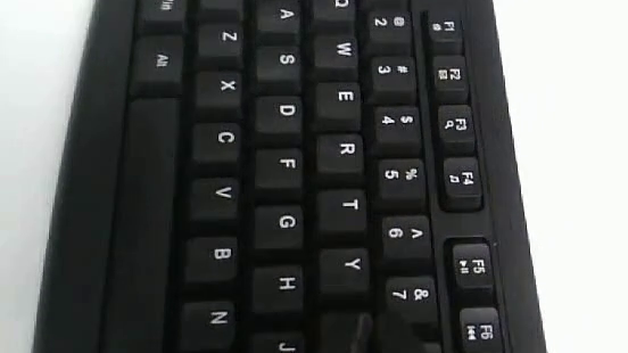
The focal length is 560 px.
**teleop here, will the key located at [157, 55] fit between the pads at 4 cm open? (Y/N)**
Y

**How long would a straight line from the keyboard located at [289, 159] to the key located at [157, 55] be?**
5.8 cm

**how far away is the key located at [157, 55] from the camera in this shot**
18.4 cm

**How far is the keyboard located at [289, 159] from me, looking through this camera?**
17.2 cm

